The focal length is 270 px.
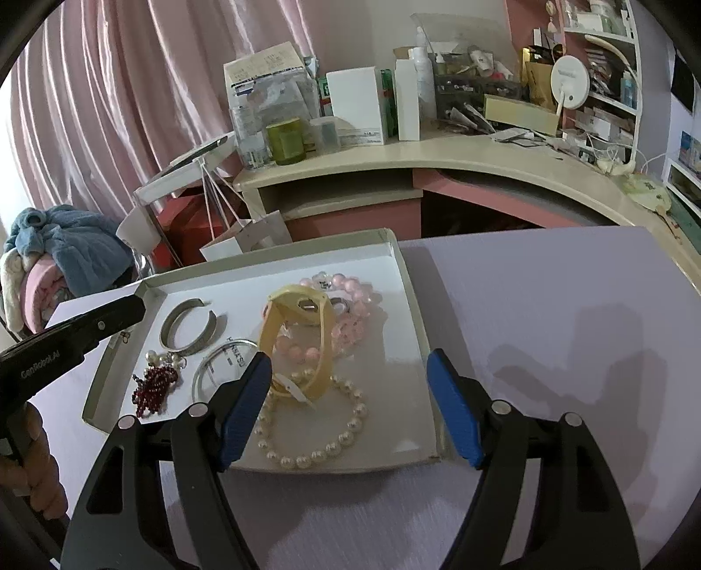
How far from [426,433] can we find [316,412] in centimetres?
6.7

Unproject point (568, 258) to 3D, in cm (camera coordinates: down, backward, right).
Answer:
(-2.7, -20.8, 22.1)

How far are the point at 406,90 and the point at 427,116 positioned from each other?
202mm

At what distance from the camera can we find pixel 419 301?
207mm

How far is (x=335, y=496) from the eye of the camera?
0.116 m

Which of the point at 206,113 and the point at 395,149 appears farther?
the point at 206,113

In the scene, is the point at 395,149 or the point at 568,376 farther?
the point at 395,149

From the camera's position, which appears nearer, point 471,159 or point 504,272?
point 504,272

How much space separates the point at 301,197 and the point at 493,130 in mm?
519

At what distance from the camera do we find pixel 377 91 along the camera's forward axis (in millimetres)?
458

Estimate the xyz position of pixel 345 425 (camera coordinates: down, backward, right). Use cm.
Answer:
(8.3, -14.5, -0.3)

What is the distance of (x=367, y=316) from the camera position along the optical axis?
0.202m

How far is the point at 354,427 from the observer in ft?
0.460

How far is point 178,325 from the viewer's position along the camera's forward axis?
0.754 feet

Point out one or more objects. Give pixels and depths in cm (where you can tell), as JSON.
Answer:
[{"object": "yellow strap", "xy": [298, 316], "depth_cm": 19.5}, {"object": "thin bangle", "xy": [219, 360]}, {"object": "pearl bracelet", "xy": [346, 434]}, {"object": "cluttered curved desk", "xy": [438, 154], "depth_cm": 47.5}]

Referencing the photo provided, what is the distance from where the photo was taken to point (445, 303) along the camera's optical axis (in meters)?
0.201

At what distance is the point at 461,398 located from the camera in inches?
3.02

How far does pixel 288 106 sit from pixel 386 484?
25.39 inches
